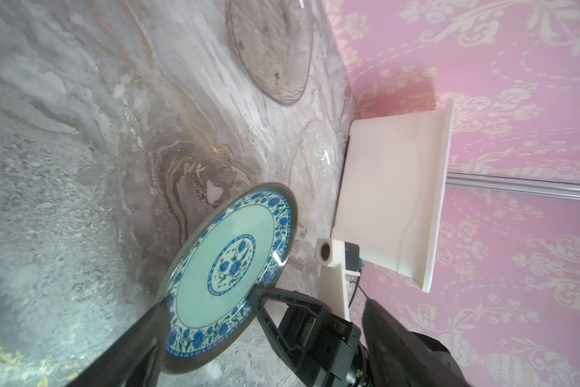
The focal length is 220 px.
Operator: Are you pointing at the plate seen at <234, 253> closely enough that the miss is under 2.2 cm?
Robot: No
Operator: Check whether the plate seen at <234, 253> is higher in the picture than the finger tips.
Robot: Yes.
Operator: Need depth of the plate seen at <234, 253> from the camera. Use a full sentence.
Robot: Measured from the camera, the plate seen at <234, 253> is 18.8 cm away.
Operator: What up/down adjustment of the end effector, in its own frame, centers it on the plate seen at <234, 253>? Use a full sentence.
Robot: For the arm to point straight at the plate seen at <234, 253>, its up/down shift in the tool frame is 4.5 cm down.
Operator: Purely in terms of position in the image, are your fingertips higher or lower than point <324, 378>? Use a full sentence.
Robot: In the image, the fingertips appear higher than point <324, 378>.
